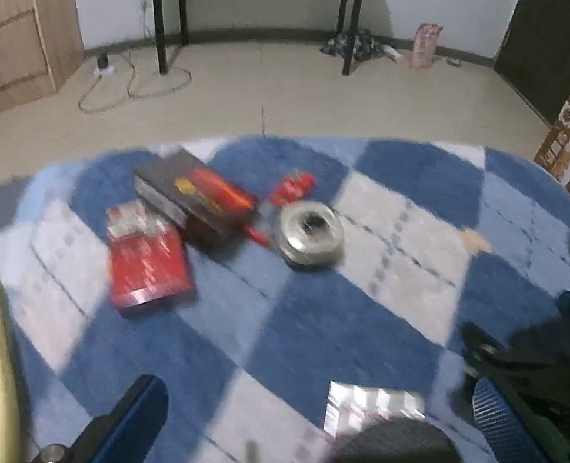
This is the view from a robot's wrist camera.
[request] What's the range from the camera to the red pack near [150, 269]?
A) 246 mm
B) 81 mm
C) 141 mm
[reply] A)
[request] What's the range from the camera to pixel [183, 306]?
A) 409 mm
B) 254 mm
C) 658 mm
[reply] B)
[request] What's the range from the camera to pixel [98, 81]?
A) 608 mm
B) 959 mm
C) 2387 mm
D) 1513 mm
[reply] D)
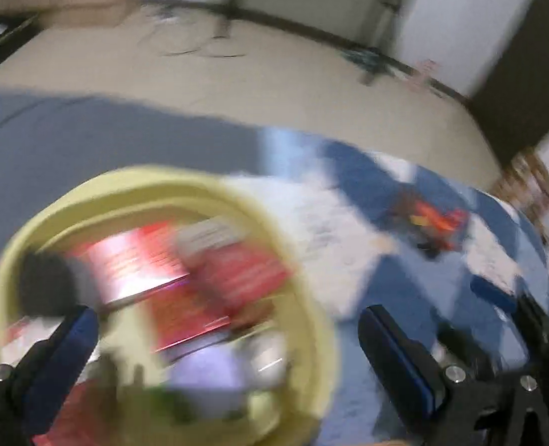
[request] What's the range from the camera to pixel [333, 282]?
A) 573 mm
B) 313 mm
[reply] B)
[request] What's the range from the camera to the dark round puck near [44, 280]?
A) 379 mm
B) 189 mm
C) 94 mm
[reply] B)
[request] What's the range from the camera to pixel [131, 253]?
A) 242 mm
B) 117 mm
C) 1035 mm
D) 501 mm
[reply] A)
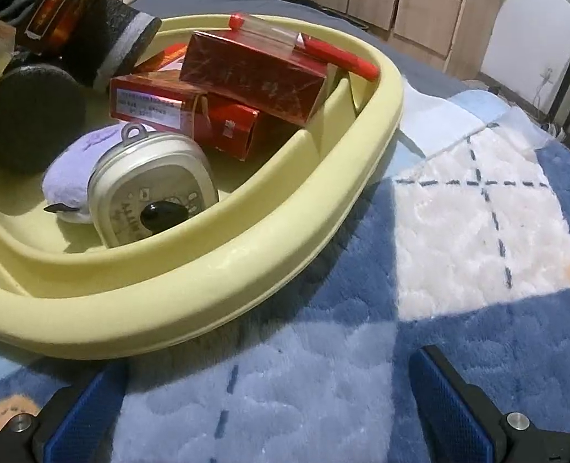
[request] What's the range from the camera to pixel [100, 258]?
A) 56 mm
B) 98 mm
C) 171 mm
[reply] B)
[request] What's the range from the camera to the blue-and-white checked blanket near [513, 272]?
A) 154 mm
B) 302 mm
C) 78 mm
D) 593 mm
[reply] A)
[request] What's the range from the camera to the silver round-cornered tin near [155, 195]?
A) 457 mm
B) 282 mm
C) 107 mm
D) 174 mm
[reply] C)
